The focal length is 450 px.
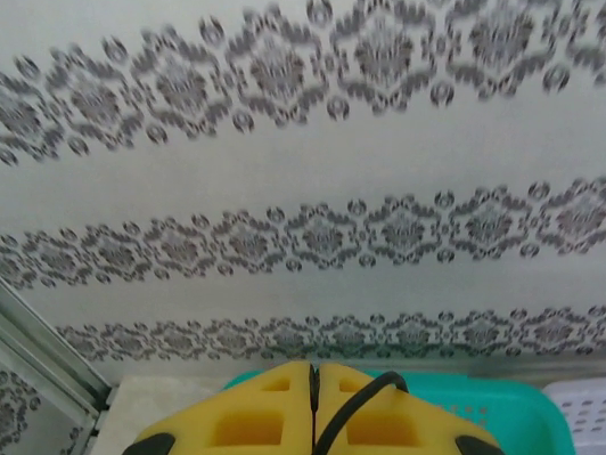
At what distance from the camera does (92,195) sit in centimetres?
33.8

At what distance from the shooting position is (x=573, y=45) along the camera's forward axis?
8.78 inches

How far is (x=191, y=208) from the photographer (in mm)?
335

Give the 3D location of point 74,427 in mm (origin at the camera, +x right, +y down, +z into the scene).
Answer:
(-276, 241, 543)

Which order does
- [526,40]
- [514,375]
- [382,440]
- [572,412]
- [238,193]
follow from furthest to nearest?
[514,375] → [572,412] → [238,193] → [526,40] → [382,440]

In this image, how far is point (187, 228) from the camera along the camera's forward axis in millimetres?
351

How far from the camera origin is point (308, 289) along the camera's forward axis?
38.4 centimetres

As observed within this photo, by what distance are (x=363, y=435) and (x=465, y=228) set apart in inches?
10.47

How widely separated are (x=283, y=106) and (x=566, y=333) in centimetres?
31.3

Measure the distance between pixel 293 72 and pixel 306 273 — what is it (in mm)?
172

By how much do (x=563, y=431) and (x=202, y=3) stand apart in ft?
1.135

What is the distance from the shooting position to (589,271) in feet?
1.081

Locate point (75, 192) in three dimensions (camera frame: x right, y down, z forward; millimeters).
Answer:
(-171, -27, 338)

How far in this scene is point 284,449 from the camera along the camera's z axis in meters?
0.061

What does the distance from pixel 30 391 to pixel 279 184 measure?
0.394 m

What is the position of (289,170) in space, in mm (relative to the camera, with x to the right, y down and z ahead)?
(-9, -38, 300)

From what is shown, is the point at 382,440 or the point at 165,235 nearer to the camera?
the point at 382,440

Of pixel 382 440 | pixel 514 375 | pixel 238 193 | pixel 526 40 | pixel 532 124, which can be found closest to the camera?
pixel 382 440

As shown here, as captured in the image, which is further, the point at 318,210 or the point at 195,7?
the point at 318,210

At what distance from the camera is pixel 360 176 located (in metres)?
0.296

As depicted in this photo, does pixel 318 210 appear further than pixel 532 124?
Yes

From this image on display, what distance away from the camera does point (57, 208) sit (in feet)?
1.156

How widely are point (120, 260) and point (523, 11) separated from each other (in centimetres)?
34.4
